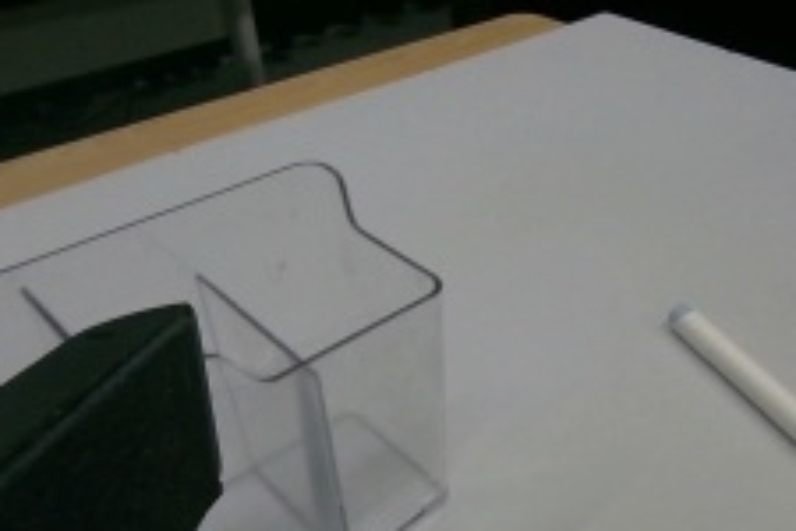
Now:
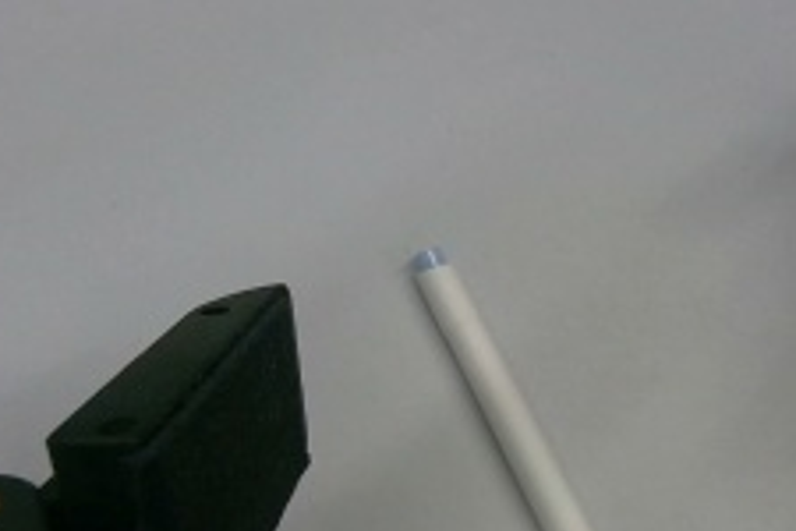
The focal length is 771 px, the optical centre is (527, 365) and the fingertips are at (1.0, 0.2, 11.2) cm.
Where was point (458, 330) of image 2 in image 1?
[716, 349]
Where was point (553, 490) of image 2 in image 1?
out of view
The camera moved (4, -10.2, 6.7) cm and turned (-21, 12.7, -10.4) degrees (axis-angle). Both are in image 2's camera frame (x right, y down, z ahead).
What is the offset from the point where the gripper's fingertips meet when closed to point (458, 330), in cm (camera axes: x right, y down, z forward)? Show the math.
Same point in image 1: (716, 349)
Lens distortion: small
Corrected for the turn = (716, 349) rotated by (21, -12.7, 10.4) degrees = (574, 78)
Parallax in y = 78 - 330 = -252 px
Pixels from centre = 78 - 365 = -287 px
Depth = (focal length * move down - pixels from centre * move ahead) / parallax = (771 * (-10.2) - (-287) * 6.7) / (-252) = (-7864.2 - (-1922.9)) / (-252) = -5941.3 / (-252) = 23.6 cm
Right of the camera = (x - centre x) * depth / focal length = (458 - 527) * 23.6 / 771 = -2.1 cm
Down from the camera = (y - centre y) * depth / focal length = (330 - 365) * 23.6 / 771 = -1.1 cm
Offset = (right, down, depth) - fingertips = (-2.1, -1.1, 23.6) - (1.0, 0.2, 11.2) = (-3.1, -1.3, 12.4) cm
Between the fingers? no
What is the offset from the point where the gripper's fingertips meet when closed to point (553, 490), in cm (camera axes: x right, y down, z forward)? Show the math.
Same point in image 1: out of view, so can't triangulate
Depth by eye ≈ 22.4 cm
Right of the camera = (x - centre x) * depth / focal length = (553 - 527) * 22.4 / 771 = 0.8 cm
Down from the camera = (y - centre y) * depth / focal length = (490 - 365) * 22.4 / 771 = 3.6 cm
Offset = (right, down, depth) - fingertips = (0.8, 3.6, 22.4) - (1.0, 0.2, 11.2) = (-0.2, 3.4, 11.2) cm
Between the fingers? no
